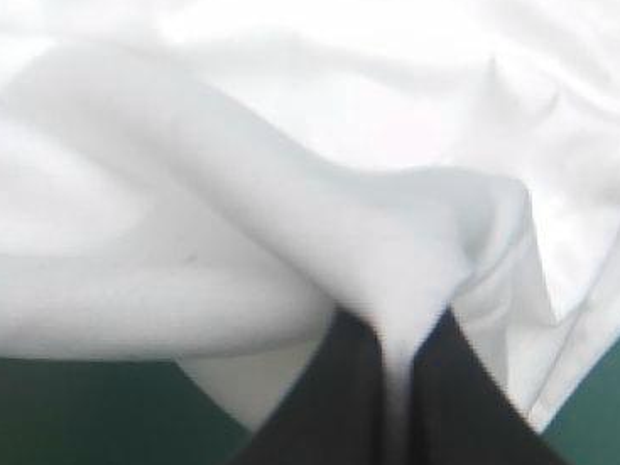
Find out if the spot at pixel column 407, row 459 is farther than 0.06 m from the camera Yes
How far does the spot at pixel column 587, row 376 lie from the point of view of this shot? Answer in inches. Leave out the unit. 11.3
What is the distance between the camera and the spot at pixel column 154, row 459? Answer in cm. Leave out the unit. 31.1
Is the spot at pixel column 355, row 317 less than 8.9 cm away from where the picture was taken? No
